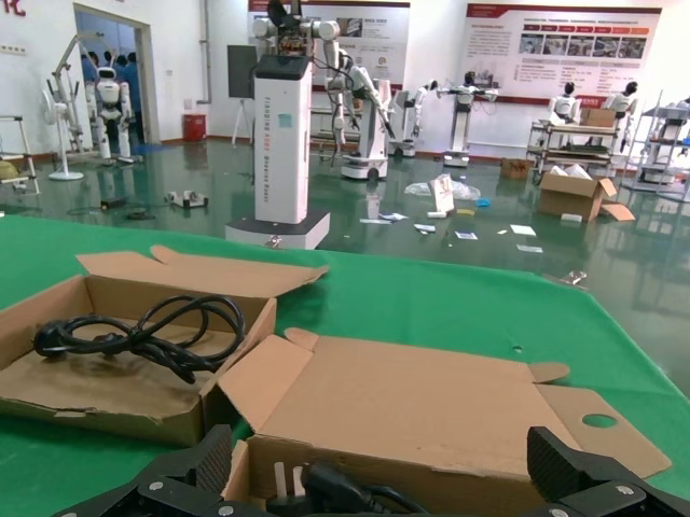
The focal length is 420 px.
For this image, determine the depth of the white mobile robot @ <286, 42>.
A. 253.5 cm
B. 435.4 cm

A

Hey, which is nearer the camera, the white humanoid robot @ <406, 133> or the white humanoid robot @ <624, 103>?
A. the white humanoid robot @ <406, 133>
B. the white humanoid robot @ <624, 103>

B

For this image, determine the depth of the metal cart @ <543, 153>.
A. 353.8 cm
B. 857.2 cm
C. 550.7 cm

C

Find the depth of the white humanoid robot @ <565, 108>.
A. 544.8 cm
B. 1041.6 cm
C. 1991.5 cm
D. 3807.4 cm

A

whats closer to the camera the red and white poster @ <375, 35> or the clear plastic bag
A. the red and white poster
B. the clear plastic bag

B

